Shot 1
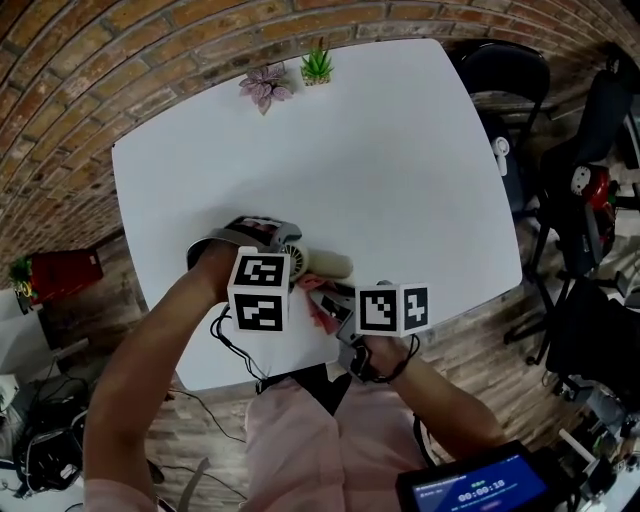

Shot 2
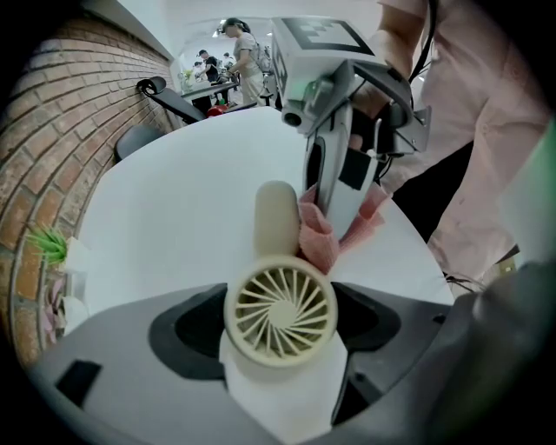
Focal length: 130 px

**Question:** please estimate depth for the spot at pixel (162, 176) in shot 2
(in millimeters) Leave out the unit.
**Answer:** 176

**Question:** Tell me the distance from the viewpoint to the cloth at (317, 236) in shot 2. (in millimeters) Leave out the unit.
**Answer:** 84

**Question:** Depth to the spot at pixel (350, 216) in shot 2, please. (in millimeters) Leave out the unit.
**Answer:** 82

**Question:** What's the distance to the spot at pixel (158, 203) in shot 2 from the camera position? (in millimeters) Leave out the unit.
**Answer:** 148

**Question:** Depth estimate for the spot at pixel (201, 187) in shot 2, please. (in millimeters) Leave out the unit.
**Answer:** 165

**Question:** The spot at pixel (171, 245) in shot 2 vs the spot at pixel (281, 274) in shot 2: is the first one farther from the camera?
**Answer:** Yes.

